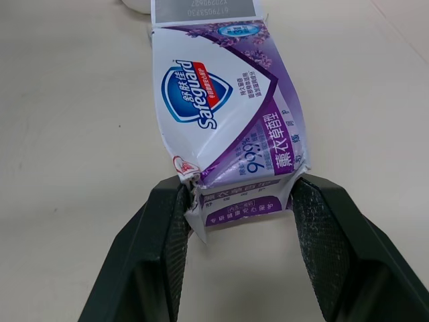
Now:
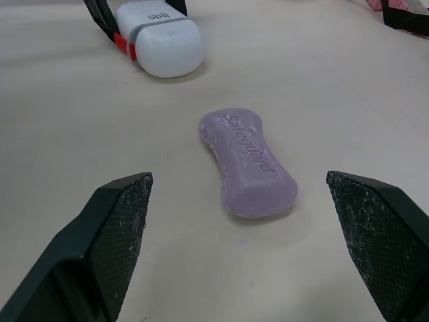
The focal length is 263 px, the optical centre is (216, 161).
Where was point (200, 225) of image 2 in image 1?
hidden
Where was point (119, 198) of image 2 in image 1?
on the gripper
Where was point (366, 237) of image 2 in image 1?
on the gripper
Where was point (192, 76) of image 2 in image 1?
hidden
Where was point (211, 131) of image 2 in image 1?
hidden
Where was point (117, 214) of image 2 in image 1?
on the gripper
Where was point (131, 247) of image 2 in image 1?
on the gripper
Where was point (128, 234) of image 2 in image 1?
on the gripper
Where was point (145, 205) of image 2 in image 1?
on the gripper
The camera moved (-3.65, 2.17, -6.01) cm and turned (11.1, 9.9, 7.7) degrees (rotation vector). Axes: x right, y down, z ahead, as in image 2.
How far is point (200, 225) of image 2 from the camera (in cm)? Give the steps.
Match in image 1: hidden, so can't triangulate
Depth ≈ 15.1 cm
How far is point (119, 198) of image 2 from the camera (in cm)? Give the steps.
Match in image 1: it moves with the camera, so can't triangulate
Depth ≈ 7.2 cm
